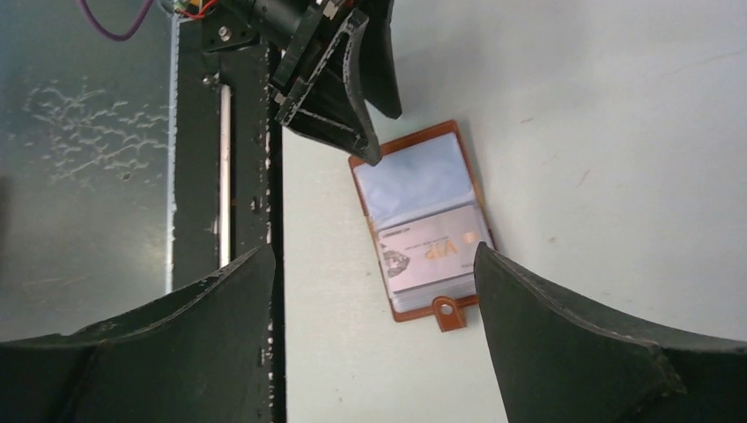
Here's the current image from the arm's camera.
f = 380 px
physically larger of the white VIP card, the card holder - The card holder.
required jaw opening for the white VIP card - 55 millimetres.
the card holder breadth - 98 millimetres.
